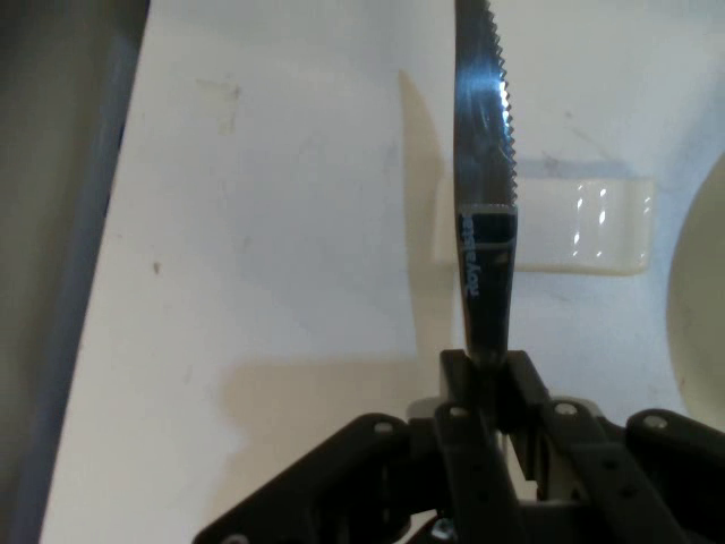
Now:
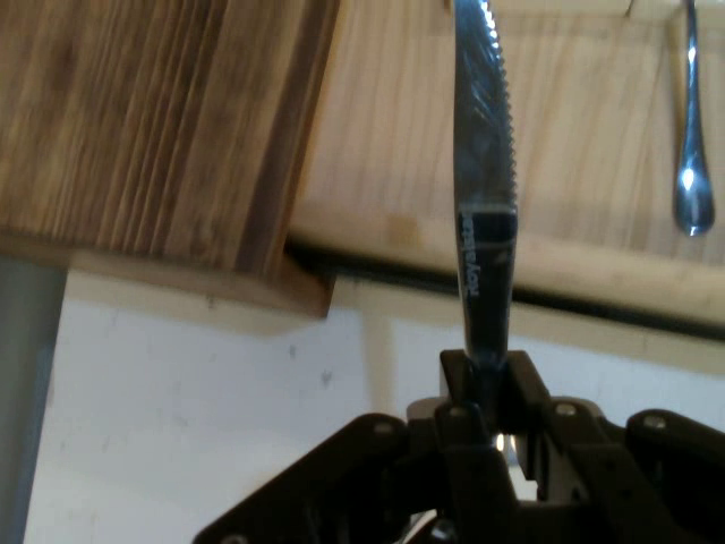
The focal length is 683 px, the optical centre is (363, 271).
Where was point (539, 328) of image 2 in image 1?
out of view
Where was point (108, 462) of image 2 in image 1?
[264, 17]
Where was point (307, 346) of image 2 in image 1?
out of view
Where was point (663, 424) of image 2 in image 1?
on the gripper
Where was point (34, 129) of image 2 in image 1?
out of view
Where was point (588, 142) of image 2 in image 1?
out of view
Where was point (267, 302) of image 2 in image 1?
out of view
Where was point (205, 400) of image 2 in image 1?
out of view
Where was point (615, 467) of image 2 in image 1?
on the gripper
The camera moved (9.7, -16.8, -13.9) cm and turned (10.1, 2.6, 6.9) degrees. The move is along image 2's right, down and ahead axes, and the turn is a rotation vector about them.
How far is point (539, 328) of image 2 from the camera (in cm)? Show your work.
In image 1: out of view, so can't triangulate
Depth ~ 40.9 cm
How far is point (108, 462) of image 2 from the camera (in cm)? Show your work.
In image 1: (264, 17)
Lens distortion: small
Corrected for the turn = (264, 17) rotated by (-10.1, -2.6, -6.9) degrees = (216, 160)
Parallax in y = 160 - 462 = -302 px
Pixels from centre = 160 - 271 = -111 px
Depth = (focal length * move down - pixels from centre * move ahead) / parallax = (683 * (-16.8) - (-111) * (-13.9)) / (-302) = (-11474.4 - 1542.9) / (-302) = -13017.3 / (-302) = 43.1 cm
